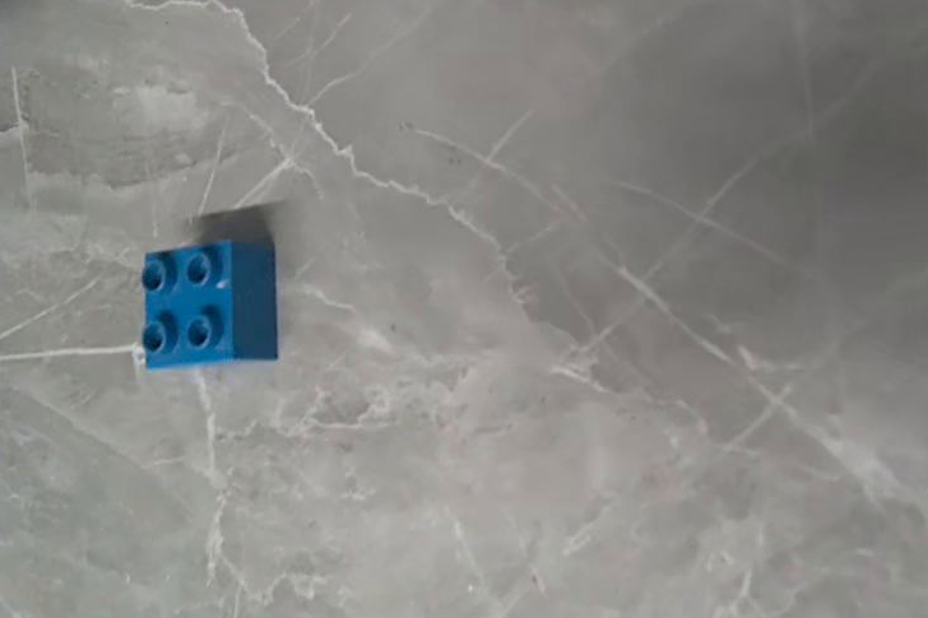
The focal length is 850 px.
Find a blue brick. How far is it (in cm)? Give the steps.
Pixel: (210, 284)
Endpoints: (144, 306), (274, 302)
Size in the image = √((274 − 144)² + (306 − 302)²) = 130 px
Physical size ≈ 3.7 cm
Depth = focal length × physical size ÷ size in the image = 850 × 3.7 ÷ 130 = 24.2 cm
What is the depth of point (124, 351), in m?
0.274
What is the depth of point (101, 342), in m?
0.278
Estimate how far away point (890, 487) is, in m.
0.187
